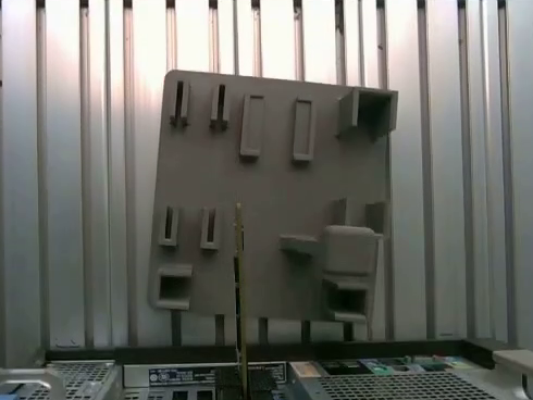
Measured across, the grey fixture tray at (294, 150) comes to 200 mm.
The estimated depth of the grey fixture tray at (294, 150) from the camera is 383 mm.
